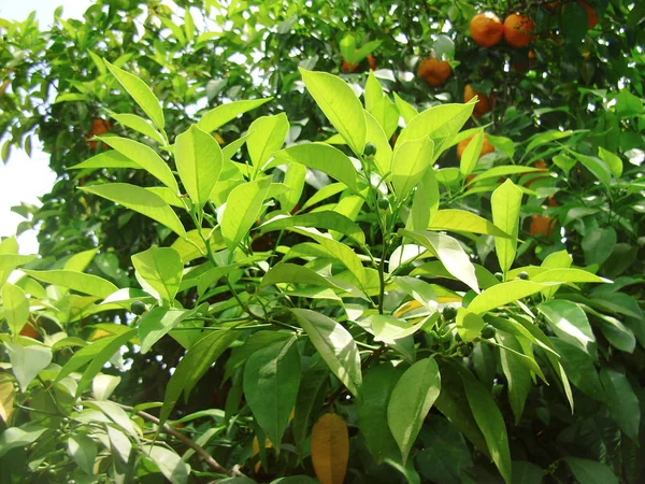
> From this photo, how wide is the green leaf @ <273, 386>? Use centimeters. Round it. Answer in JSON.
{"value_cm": 5}
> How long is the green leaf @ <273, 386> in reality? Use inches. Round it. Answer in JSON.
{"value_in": 4}
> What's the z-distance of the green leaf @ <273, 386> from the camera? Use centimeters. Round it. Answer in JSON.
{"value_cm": 110}
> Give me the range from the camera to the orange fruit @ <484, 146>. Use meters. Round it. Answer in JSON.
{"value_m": 1.93}
